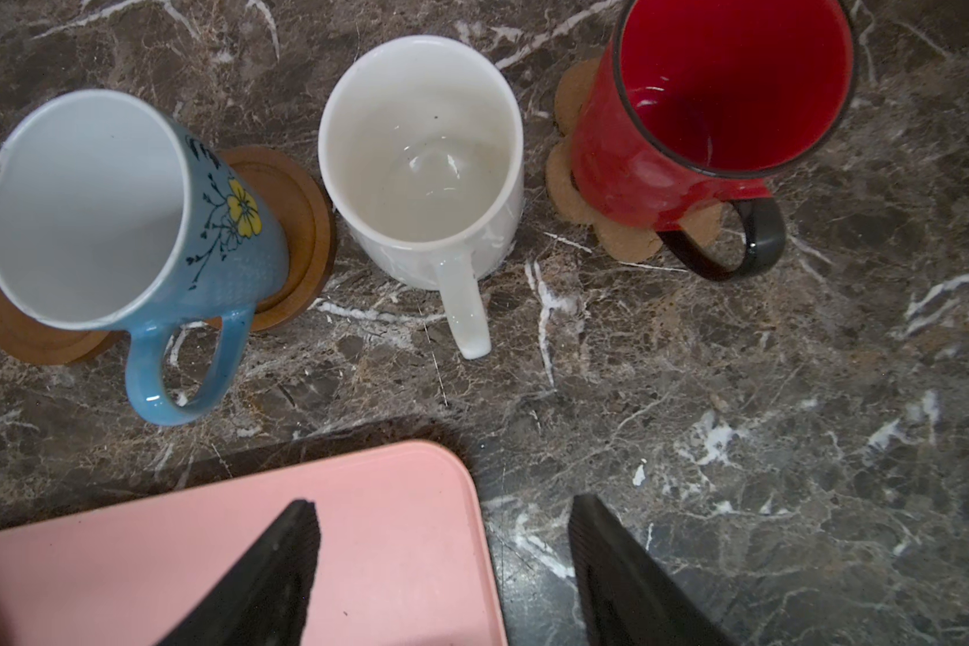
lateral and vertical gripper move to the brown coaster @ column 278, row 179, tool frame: 102mm to the left, 40mm up
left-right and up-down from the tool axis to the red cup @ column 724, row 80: 142mm to the right, 91mm up
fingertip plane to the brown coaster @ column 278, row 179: 188mm
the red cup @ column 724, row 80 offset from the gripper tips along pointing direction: 156mm
